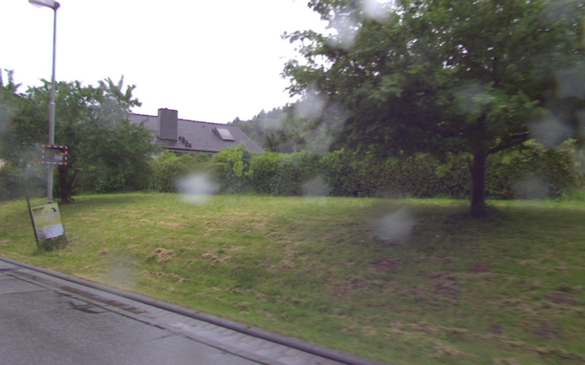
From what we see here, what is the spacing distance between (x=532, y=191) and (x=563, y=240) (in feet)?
22.8

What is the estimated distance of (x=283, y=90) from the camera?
321 inches

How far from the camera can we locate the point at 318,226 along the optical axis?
894 cm

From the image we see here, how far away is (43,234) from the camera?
14554 millimetres

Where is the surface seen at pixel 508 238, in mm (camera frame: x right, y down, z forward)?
(3103, 789, 6516)

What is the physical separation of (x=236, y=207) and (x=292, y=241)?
16.8 feet

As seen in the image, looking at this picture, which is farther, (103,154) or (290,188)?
(290,188)

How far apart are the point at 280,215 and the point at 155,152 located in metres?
9.28

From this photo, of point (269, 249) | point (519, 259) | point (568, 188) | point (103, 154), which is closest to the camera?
point (519, 259)

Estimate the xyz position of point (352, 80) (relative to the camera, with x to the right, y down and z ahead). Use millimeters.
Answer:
(952, -1549, 7188)

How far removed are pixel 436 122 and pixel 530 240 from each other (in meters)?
2.15

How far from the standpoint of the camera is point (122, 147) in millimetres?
17657

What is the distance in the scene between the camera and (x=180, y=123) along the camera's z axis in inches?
1622

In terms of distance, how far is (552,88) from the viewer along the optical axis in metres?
6.57

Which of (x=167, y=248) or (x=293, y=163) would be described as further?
(x=293, y=163)

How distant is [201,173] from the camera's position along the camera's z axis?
81.4 ft

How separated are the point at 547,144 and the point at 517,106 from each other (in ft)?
7.19

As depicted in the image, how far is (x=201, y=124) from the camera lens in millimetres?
42561

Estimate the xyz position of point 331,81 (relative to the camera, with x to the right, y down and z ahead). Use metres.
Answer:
(0.58, -1.46, 6.83)

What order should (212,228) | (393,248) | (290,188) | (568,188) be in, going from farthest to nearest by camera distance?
(290,188)
(568,188)
(212,228)
(393,248)

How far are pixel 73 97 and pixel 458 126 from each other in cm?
1626

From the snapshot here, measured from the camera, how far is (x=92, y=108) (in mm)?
18400

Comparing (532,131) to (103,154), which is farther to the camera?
(103,154)
